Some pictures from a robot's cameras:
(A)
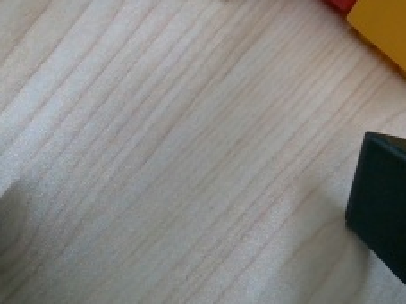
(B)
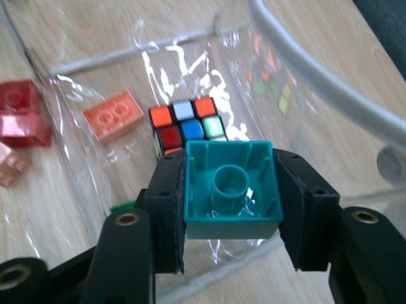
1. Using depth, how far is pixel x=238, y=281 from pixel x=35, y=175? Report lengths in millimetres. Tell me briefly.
From pixel x=238, y=281 to pixel x=35, y=175 it is 208 mm.
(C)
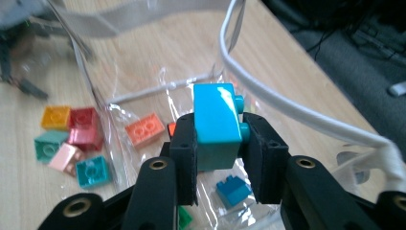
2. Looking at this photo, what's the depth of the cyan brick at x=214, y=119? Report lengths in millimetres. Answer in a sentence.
The picture puts the cyan brick at x=214, y=119 at a depth of 91 mm.
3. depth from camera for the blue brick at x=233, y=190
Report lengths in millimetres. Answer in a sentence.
The camera is separated from the blue brick at x=233, y=190 by 250 mm.
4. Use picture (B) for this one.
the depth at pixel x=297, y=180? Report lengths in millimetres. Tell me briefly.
Along the camera's viewing axis, pixel x=297, y=180 is 79 mm out.
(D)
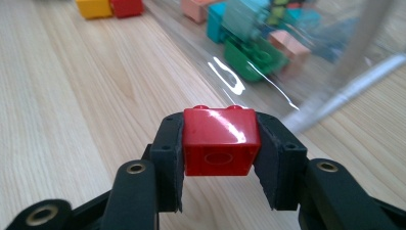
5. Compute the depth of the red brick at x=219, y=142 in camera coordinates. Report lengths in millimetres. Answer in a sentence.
The distance between the lens and the red brick at x=219, y=142 is 85 mm.
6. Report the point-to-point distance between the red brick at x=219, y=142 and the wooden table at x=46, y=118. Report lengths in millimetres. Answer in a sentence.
A straight line from the red brick at x=219, y=142 to the wooden table at x=46, y=118 would be 149 mm long.
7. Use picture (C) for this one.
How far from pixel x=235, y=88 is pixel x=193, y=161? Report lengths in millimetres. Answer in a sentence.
Measured in 3D, the distance from pixel x=193, y=161 to pixel x=235, y=88 is 303 mm.
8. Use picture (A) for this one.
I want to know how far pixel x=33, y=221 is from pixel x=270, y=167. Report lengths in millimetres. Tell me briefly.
The 3D distance between pixel x=33, y=221 and pixel x=270, y=167 comes to 62 mm.
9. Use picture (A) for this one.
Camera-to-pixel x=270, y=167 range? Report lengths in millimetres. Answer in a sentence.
Seen from the camera, pixel x=270, y=167 lies at a depth of 106 mm.
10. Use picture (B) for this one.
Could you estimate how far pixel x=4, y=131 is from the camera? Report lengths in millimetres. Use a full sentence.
The distance between the camera and pixel x=4, y=131 comes out to 224 mm.
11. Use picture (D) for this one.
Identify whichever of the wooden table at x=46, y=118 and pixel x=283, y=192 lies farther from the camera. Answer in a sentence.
Comparing pixel x=283, y=192 and the wooden table at x=46, y=118, the more distant object is the wooden table at x=46, y=118.
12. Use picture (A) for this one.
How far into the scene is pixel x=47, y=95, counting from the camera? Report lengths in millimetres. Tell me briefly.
The z-distance from the camera to pixel x=47, y=95 is 104 mm.
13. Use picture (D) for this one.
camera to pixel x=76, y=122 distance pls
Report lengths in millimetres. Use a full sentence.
The distance between the camera and pixel x=76, y=122 comes out to 165 mm.
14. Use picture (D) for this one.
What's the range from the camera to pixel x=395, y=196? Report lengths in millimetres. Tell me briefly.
Pixel x=395, y=196 lies at roughly 145 mm from the camera.
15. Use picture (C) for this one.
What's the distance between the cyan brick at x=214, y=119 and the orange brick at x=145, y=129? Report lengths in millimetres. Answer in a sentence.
The orange brick at x=145, y=129 lies at a distance from the cyan brick at x=214, y=119 of about 213 mm.
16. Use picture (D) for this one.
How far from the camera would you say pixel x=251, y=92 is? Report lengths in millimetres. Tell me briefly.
The camera sees pixel x=251, y=92 at a depth of 192 mm.
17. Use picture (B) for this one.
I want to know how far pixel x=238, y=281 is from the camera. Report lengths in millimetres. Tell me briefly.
Pixel x=238, y=281 is at a depth of 253 mm.
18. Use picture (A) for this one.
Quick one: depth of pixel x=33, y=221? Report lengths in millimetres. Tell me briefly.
The distance between the lens and pixel x=33, y=221 is 89 mm.
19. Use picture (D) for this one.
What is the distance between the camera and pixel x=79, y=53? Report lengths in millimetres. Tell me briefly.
The depth of pixel x=79, y=53 is 209 mm.
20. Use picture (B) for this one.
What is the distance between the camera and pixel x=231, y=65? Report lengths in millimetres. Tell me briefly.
In camera coordinates, pixel x=231, y=65 has a depth of 313 mm.
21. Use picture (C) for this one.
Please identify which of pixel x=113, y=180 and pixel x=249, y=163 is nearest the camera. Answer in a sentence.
Looking at pixel x=113, y=180 and pixel x=249, y=163, the camera sits closer to pixel x=249, y=163.
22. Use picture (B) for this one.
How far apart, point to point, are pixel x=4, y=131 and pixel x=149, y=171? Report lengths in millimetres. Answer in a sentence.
The actual distance between pixel x=4, y=131 and pixel x=149, y=171 is close to 123 mm.
